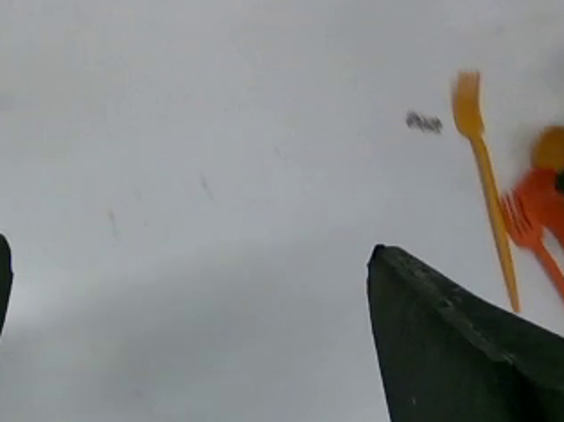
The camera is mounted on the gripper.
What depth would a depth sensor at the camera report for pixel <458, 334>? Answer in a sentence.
I'd estimate 0.096 m.
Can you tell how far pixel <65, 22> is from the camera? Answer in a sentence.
It's 0.442 m away.
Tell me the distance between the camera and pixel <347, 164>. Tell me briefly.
Looks like 0.495 m.
